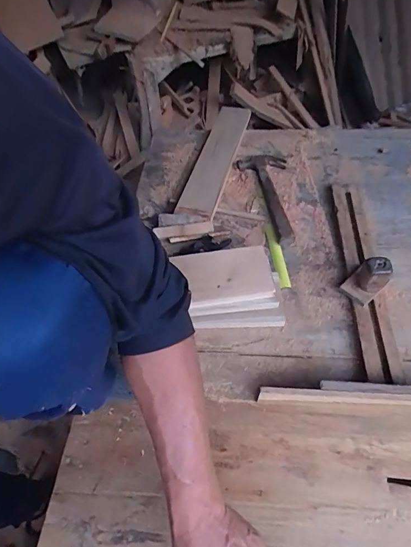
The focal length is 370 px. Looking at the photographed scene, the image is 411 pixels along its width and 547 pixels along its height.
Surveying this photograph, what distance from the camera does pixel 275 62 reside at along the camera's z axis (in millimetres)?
2376

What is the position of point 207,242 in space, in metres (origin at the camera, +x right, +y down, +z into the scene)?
(0.005, -0.062, 0.734)

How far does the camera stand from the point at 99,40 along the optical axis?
5.714 ft

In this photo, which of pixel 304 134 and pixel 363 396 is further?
pixel 304 134

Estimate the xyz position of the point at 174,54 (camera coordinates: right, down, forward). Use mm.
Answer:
(-161, -1144, 1918)

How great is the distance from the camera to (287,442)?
52.8 centimetres

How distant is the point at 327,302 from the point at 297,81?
7.209 feet

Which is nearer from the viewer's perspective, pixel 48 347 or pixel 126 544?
pixel 48 347

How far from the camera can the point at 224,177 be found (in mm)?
858

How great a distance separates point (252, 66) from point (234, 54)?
0.16 metres

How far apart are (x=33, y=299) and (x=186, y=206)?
62.0 centimetres

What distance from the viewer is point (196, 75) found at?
2.48 meters

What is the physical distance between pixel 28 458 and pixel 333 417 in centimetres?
107.4

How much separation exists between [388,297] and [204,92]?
243.0cm

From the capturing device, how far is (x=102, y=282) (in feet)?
0.80

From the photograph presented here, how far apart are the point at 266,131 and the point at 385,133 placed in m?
0.31

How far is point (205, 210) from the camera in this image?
2.577 ft

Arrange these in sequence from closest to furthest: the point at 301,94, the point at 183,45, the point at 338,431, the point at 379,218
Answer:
the point at 338,431, the point at 379,218, the point at 183,45, the point at 301,94

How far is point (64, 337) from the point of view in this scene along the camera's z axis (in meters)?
0.22

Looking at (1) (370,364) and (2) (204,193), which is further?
(2) (204,193)

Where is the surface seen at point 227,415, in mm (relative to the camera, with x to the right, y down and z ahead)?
(34, 213, 554)

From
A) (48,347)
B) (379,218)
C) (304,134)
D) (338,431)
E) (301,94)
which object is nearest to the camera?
(48,347)

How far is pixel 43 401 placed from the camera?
21.9cm
